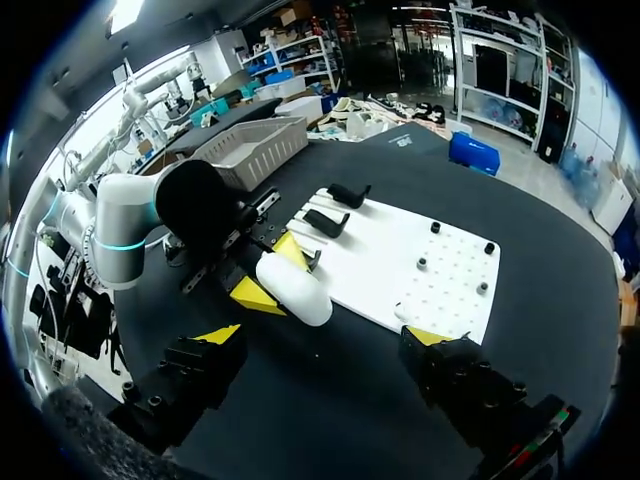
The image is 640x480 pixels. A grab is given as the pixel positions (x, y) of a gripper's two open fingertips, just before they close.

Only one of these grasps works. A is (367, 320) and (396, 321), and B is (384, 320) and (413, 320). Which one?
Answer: B

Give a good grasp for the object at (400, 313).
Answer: [[385, 330], [410, 312]]

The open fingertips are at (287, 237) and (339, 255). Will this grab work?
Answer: No

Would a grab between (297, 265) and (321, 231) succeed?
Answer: No

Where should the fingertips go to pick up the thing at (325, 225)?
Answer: [[319, 240], [336, 218]]

